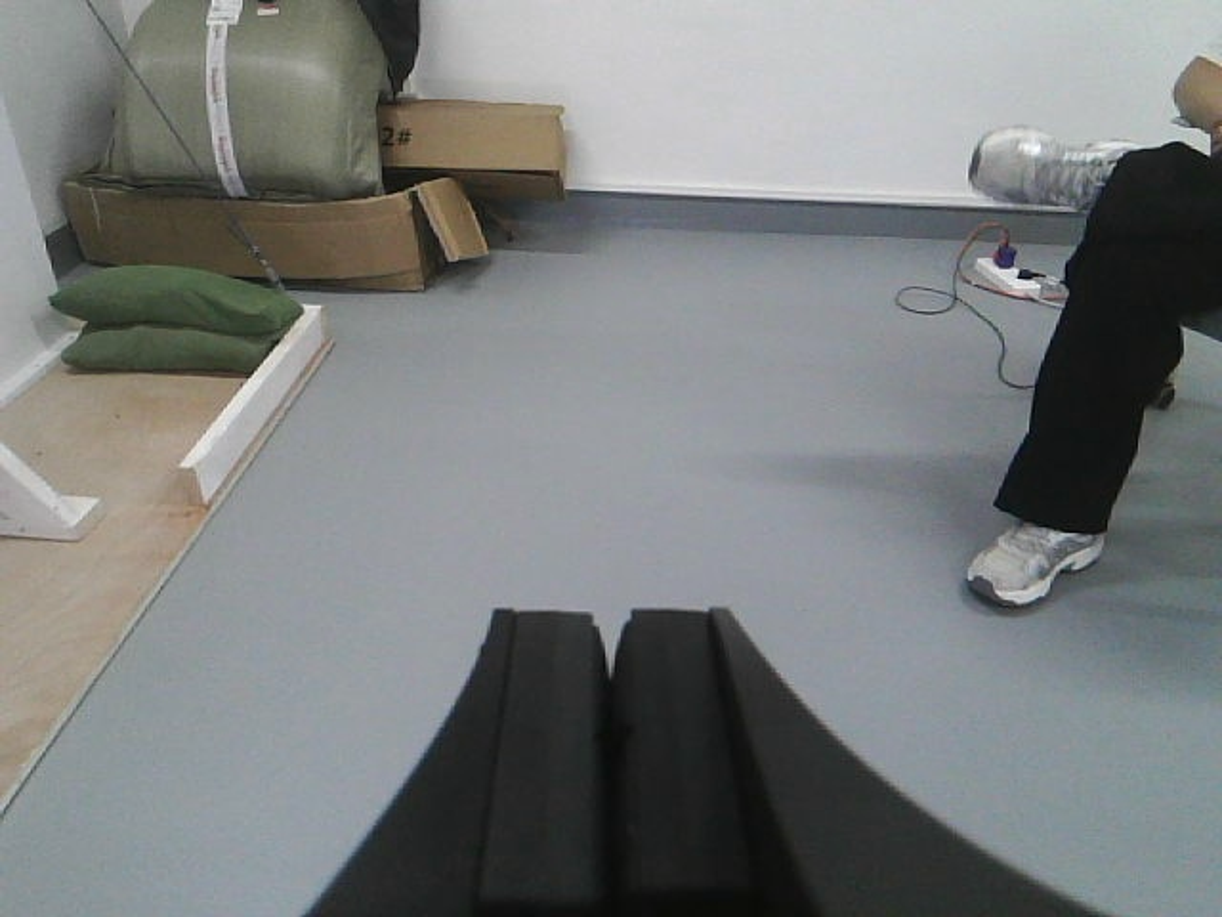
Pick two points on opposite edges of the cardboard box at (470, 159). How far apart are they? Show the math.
Actual span ≈ 25.3 cm
Edges: (469, 194), (474, 101)
Apparent span = sqrt((474 - 469)^2 + (194 - 101)^2) = 93 px
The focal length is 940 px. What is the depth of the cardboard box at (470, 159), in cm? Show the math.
Depth = focal length * actual span / apparent span = 940 * 25.3 / 93 = 255.7 cm
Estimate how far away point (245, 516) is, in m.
1.665
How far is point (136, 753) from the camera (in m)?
1.235
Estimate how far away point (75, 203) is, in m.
2.448
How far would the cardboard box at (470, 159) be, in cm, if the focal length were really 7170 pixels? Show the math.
Depth = focal length * actual span / apparent span = 7170 * 25.3 / 93 = 1950.5 cm
